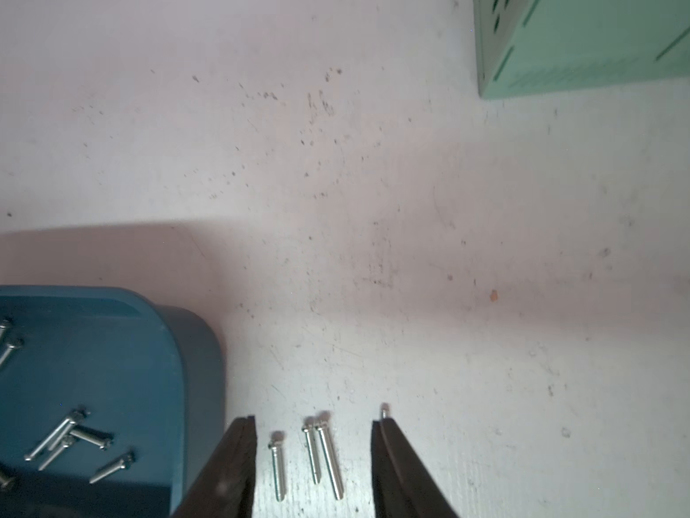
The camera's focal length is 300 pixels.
**how far from the short screw at (x=6, y=324) are the gripper tips right now
1) 29.5cm 2) 21.0cm 3) 41.4cm 4) 14.9cm**
1

